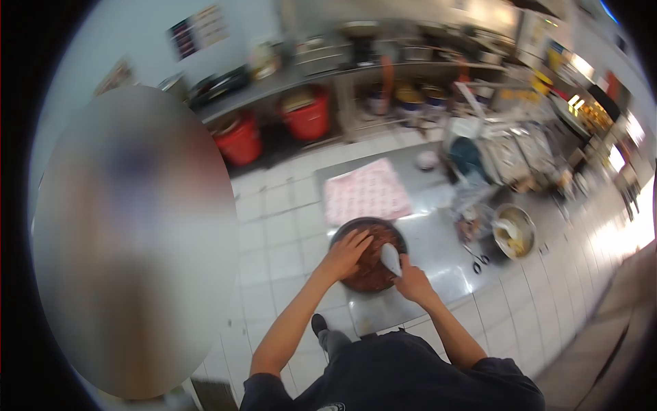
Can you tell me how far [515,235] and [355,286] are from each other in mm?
677

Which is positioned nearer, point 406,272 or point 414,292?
point 414,292

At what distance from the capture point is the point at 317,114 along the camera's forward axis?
186.3 cm

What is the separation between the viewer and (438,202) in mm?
838

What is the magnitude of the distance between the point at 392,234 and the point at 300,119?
167.8 cm

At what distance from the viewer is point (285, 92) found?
6.032ft

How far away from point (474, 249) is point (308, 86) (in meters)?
1.780

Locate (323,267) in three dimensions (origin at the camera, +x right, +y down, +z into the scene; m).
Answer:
(-0.065, 0.144, 0.460)

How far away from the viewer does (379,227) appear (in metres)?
0.647

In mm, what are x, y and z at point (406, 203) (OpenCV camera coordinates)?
(220, -1, 828)

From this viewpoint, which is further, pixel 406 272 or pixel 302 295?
pixel 406 272

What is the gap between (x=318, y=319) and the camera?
1329mm

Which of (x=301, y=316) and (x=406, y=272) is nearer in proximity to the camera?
(x=301, y=316)

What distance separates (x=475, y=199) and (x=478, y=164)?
0.471 feet

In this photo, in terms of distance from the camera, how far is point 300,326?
1.252 feet

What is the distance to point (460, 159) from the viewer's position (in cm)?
78.1

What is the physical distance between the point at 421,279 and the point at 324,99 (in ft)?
5.733

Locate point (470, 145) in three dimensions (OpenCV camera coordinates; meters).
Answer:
(0.483, -0.238, 0.738)

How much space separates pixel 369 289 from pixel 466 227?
0.427 metres

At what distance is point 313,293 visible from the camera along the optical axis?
423 millimetres

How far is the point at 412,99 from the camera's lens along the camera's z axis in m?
2.091
